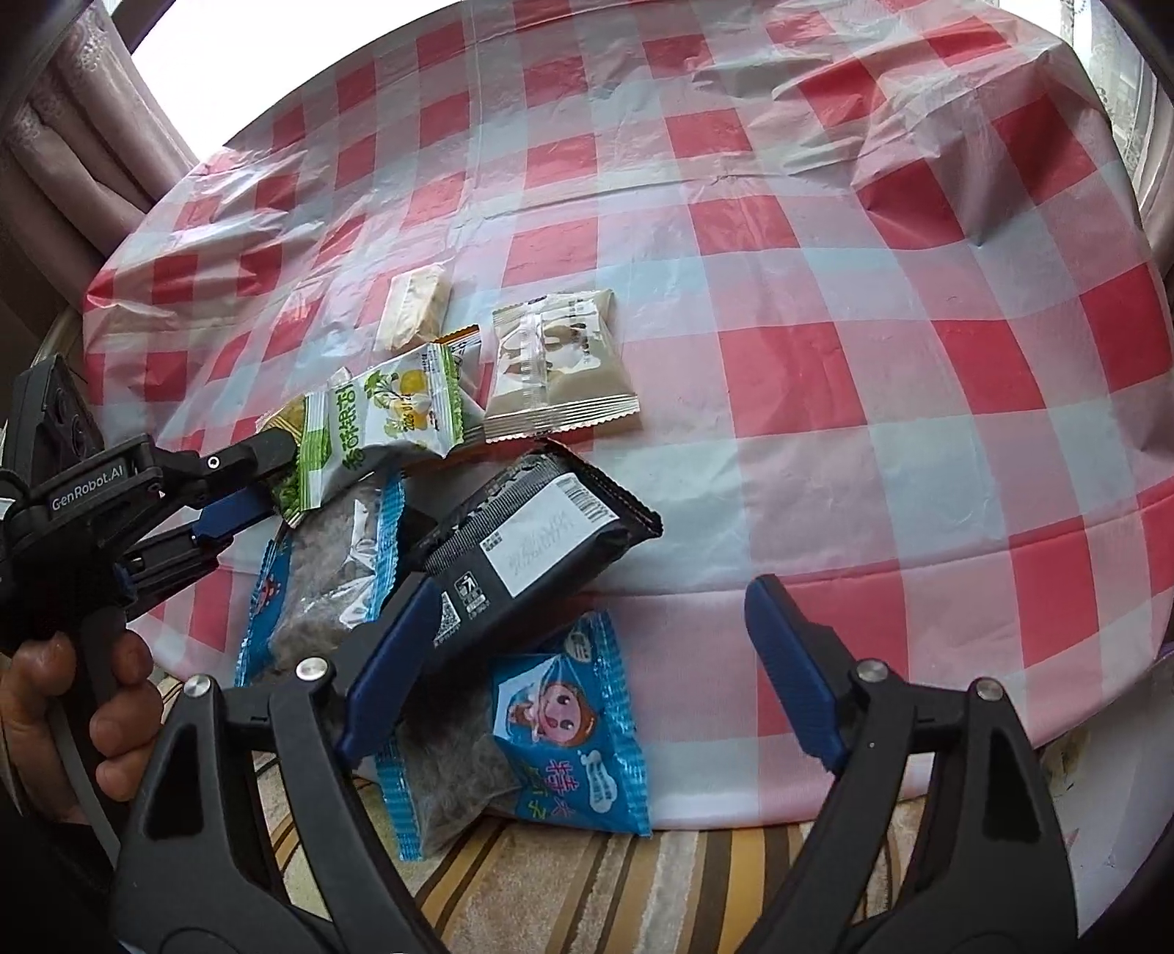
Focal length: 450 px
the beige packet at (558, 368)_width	0.055 m.
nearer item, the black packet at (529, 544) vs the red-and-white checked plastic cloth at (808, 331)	The black packet.
